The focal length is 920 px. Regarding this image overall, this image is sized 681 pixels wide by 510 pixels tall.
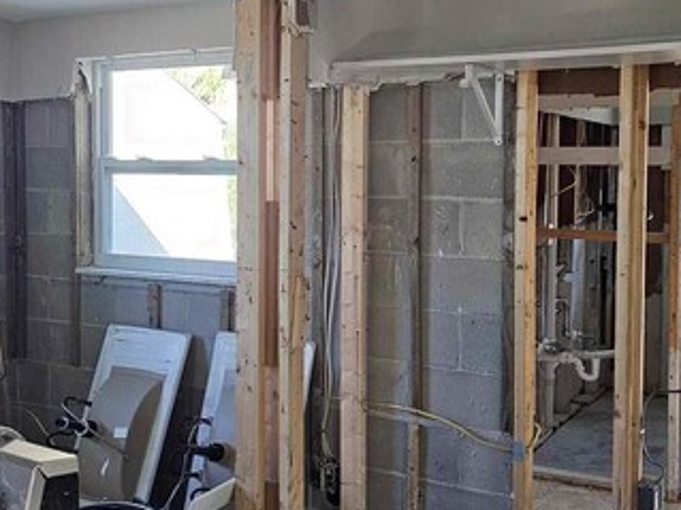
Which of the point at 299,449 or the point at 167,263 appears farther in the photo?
the point at 167,263

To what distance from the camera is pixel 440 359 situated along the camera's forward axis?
3703 mm

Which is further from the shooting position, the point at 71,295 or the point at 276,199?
the point at 71,295

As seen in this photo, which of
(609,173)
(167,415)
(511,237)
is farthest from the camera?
(609,173)

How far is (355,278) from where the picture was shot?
372 cm

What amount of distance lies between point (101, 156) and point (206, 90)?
0.69 m

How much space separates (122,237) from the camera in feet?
15.1

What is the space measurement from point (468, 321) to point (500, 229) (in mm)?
388

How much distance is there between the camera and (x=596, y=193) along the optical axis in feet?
18.2

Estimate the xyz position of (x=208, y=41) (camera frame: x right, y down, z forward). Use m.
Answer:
(-0.60, -0.97, 4.14)

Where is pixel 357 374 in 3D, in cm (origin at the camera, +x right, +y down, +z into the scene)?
(7, 48, 376)

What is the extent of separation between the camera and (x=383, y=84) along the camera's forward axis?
3644mm

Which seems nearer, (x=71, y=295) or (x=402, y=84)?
(x=402, y=84)

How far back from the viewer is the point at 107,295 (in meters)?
4.50

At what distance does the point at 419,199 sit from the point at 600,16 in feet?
3.44

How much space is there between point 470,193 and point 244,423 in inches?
50.3

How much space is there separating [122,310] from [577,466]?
8.72 ft

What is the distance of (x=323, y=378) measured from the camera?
12.7 feet

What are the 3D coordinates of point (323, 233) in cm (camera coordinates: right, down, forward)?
(-7, -9, 386)

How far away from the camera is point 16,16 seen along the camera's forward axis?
456 cm

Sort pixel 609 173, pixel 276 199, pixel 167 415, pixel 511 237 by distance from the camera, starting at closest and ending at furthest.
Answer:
1. pixel 276 199
2. pixel 511 237
3. pixel 167 415
4. pixel 609 173

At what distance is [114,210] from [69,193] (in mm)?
237

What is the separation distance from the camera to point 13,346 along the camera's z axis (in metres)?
4.77
